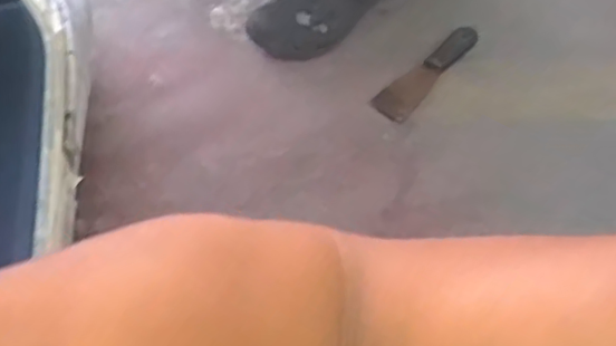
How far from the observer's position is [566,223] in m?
0.912

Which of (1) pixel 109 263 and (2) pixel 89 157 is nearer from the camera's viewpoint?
(1) pixel 109 263

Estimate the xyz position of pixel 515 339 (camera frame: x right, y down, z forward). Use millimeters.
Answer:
(68, 55, 236)

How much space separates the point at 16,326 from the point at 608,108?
98.5 cm

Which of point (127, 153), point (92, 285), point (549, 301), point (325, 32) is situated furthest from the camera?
point (325, 32)

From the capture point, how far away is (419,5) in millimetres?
1131

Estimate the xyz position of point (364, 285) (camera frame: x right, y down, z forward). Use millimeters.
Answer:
(21, 42, 266)

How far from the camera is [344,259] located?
0.274 meters

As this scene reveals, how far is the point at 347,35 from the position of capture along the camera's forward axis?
1018 millimetres

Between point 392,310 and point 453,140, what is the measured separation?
0.692m

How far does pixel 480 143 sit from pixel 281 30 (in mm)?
306

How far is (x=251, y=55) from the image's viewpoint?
39.64 inches

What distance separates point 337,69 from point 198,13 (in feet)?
0.744

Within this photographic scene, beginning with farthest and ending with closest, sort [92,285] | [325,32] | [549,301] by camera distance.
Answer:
[325,32] > [549,301] > [92,285]

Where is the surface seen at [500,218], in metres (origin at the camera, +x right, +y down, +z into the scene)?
(0.240, 0.056, 0.895)

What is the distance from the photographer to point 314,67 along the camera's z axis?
1.004m

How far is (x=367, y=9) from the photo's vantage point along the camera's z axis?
3.549 ft

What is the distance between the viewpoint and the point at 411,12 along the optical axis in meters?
1.114

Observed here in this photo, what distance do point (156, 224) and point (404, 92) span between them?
2.418ft

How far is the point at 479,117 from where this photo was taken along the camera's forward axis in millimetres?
932

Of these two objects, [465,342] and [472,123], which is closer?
[465,342]

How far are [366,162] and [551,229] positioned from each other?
0.825ft
